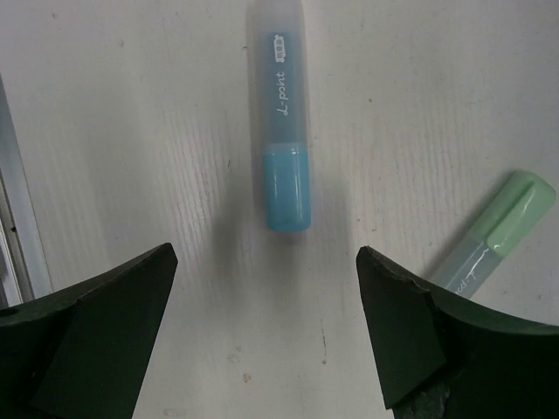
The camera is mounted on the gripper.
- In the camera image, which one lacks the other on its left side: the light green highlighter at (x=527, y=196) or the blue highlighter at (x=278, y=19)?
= the blue highlighter
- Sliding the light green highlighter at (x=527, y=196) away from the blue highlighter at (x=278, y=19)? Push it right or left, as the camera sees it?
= right
